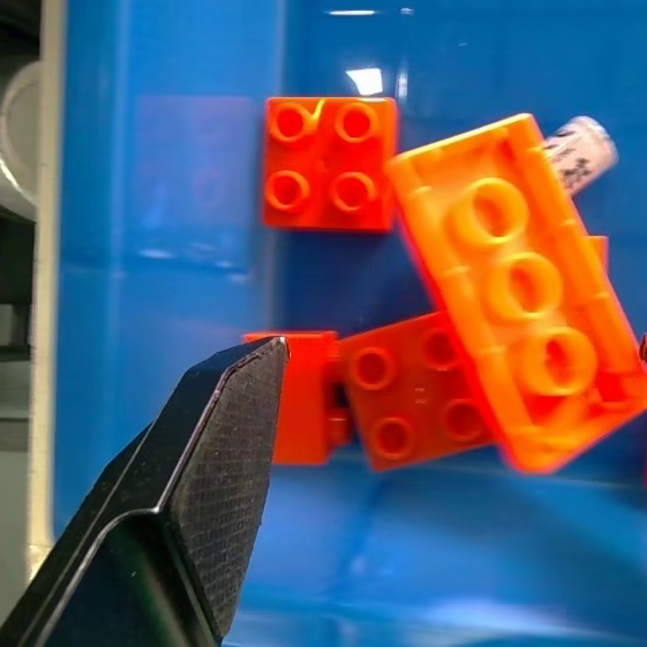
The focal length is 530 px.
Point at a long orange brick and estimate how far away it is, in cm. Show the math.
Position in the image: (522, 290)
Opposite edges: (457, 136), (594, 444)
Size in the image = √((594 - 457)² + (444 - 136)²) = 337 px
Real size ≈ 6.7 cm
Depth = focal length · real size / size in the image = 530 · 6.7 / 337 = 10.5 cm
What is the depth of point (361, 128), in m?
0.134
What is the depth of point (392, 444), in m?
0.126
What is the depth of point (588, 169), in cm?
13.7
